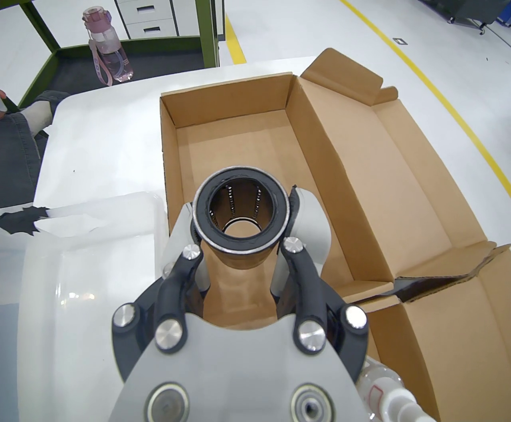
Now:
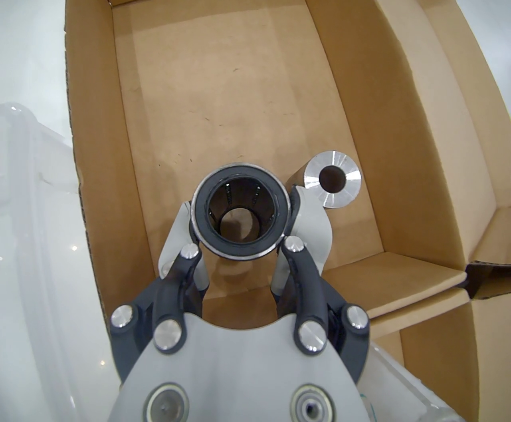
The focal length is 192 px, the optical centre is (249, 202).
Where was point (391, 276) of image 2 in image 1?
[349, 290]
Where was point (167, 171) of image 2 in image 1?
hidden
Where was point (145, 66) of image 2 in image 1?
[195, 164]
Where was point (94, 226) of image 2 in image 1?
hidden
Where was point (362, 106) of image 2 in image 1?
[325, 185]
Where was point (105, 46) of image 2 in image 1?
[175, 154]
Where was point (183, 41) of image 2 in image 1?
[218, 149]
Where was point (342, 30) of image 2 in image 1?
[311, 143]
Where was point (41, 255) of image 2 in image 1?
[115, 281]
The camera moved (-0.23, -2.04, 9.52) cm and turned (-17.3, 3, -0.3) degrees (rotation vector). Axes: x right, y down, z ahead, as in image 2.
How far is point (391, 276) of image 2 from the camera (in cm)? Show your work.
Match in image 1: (349, 290)
Lens distortion: too large to triangulate
Depth by eye ≈ 12.5 cm
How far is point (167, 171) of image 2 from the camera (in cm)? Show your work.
Match in image 1: hidden, so can't triangulate
Depth by eye ≈ 16.7 cm
